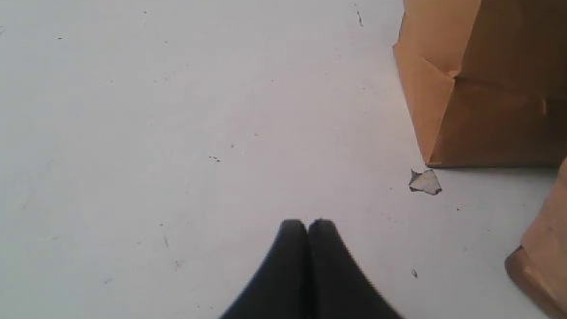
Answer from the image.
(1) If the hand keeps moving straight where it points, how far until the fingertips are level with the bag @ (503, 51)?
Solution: ~155mm
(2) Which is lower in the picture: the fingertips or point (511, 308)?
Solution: Point (511, 308)
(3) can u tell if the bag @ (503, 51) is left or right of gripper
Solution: Right
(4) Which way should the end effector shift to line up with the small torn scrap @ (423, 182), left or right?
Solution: Right
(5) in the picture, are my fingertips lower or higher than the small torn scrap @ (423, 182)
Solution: Lower
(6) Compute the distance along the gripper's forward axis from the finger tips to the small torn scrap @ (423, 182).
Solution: ~180mm
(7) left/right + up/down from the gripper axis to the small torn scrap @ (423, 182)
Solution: 79mm right / 72mm down
